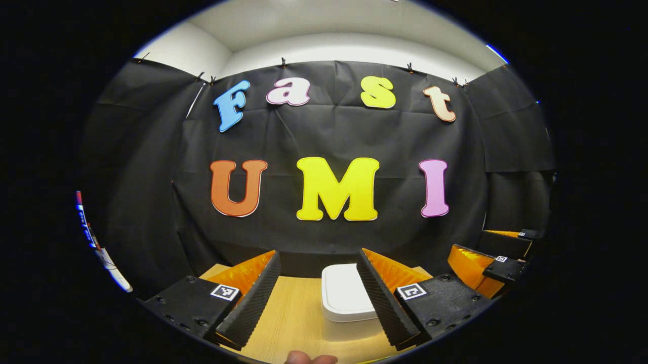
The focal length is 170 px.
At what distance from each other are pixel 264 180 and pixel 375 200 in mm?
465

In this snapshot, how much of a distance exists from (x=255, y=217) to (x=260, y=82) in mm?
743

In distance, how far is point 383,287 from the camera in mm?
74

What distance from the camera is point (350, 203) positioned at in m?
0.64

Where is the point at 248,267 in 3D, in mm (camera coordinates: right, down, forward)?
(-55, 70, 98)

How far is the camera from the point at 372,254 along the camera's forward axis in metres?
0.13

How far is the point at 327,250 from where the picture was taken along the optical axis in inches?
24.65

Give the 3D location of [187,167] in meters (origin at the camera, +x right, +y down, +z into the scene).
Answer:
(-0.664, -0.101, 0.585)

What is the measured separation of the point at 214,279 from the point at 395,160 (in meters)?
0.73

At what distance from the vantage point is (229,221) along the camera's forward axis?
1.971ft

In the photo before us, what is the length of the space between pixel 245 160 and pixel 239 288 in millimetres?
639

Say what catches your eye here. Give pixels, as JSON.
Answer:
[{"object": "white garbage bin", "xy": [347, 299]}, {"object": "pale wooden desktop", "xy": [298, 313]}]

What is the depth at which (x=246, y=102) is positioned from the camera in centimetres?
61.6

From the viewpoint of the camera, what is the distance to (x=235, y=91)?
61.4cm

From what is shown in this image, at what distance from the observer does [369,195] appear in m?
0.65
